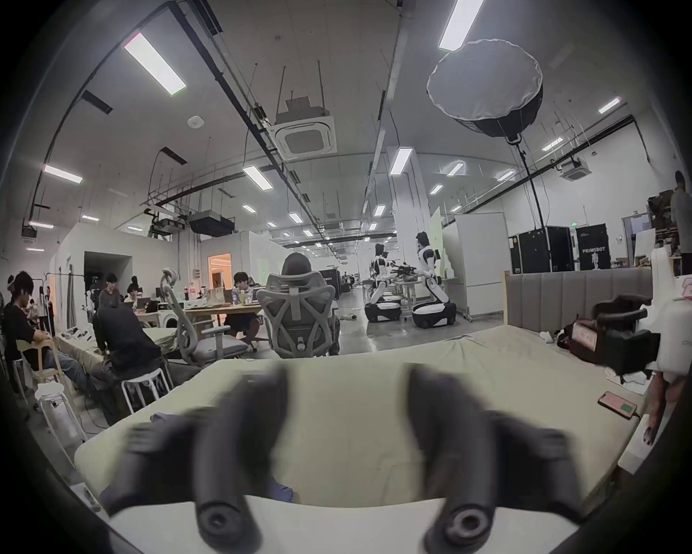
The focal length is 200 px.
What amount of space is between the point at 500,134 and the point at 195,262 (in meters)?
8.50

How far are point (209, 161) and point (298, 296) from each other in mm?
6392

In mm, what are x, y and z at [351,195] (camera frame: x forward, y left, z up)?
(8145, -227, 3421)

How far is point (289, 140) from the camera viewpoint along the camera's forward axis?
273.4 cm

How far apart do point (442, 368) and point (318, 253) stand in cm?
784.1

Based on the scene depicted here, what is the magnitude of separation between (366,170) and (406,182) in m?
1.66

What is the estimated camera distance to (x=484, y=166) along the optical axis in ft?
19.92

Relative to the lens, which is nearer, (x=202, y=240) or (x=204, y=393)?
(x=204, y=393)

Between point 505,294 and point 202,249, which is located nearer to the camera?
point 505,294

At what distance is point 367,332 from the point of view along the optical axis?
333.5 cm

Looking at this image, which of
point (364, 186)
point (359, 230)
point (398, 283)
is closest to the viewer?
point (398, 283)

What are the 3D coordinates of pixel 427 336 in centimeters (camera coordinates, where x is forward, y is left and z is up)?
(259.6, -110.8, -80.3)

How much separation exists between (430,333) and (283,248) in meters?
7.14

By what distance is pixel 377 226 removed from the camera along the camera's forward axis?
8215 millimetres

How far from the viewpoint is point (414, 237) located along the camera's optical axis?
5886 mm

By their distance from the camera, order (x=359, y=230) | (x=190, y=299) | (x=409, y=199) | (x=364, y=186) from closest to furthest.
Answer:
(x=190, y=299) → (x=409, y=199) → (x=364, y=186) → (x=359, y=230)

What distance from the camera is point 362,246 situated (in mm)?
8051

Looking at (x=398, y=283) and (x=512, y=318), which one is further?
(x=398, y=283)

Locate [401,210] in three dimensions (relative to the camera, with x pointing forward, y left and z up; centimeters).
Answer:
(597.0, -169.9, 205.6)

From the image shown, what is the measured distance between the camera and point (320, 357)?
1.13 meters

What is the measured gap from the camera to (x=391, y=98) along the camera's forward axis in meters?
2.78

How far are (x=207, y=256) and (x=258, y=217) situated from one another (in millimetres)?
2632

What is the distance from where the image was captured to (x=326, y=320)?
1463mm
